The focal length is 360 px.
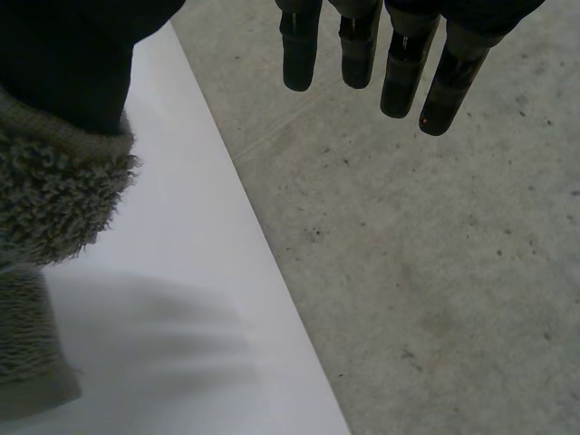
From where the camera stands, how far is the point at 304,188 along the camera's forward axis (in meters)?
0.56

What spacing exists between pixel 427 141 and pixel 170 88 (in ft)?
1.36

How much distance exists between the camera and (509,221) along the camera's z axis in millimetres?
429

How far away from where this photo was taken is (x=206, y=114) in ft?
2.17

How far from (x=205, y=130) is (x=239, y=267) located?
0.914ft

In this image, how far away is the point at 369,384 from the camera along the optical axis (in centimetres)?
44.0

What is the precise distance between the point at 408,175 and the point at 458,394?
27.8 centimetres

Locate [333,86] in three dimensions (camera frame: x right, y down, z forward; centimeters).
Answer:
(7.8, -21.6, 60.0)

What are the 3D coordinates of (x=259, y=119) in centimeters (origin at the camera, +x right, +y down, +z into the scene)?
(-4.9, -17.2, 64.5)

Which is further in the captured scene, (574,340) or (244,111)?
(244,111)

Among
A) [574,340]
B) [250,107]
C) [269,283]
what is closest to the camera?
[574,340]

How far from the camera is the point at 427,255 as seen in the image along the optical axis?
0.46 metres

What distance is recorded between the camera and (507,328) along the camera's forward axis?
398 millimetres

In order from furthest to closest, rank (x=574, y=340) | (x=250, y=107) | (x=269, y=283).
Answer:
(x=250, y=107), (x=269, y=283), (x=574, y=340)

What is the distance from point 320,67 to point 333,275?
0.36 m

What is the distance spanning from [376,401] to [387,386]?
0.02m

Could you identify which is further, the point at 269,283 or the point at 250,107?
the point at 250,107

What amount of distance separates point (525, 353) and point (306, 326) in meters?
0.26

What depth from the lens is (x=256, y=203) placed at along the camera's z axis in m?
0.59

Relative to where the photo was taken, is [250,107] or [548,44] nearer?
[548,44]

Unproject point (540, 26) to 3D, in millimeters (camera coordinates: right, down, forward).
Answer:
(347, -257, 484)

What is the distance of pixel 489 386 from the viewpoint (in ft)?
1.27

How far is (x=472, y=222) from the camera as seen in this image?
446mm
